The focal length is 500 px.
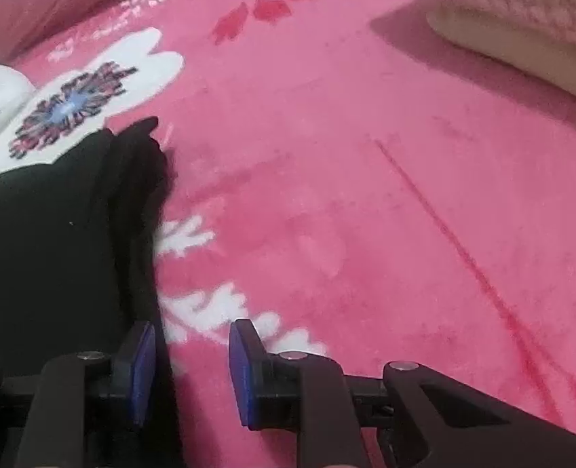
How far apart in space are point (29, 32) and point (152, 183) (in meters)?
0.522

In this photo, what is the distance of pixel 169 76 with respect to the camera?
15.59 inches

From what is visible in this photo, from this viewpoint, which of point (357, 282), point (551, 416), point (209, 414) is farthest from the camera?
point (357, 282)

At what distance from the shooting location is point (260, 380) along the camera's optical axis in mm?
96

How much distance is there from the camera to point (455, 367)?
13.7 centimetres

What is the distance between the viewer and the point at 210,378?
15.9cm

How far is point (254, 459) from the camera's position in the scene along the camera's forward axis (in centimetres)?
13.3

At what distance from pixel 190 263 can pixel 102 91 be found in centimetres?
29.0

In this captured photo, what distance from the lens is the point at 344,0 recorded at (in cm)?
39.5

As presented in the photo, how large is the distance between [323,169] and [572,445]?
179 mm

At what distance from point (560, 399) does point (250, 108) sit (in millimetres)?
241

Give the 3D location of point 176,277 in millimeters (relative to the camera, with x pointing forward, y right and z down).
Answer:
(204, -45, 18)

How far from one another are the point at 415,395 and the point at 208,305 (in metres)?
0.115

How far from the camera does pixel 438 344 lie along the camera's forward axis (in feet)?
0.475

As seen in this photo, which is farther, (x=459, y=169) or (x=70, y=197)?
(x=70, y=197)

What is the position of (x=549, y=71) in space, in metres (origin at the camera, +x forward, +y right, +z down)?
(0.210, 0.128, -0.073)

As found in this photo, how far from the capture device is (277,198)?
8.80 inches

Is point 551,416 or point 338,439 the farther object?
point 551,416

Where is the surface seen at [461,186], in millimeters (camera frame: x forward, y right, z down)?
(192, 69, -18)

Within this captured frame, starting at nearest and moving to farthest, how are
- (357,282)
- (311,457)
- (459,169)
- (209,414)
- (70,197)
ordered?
(311,457)
(209,414)
(357,282)
(459,169)
(70,197)

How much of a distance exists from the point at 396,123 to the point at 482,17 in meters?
0.078

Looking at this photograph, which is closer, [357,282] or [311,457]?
[311,457]

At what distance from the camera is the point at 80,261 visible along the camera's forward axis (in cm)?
18.7
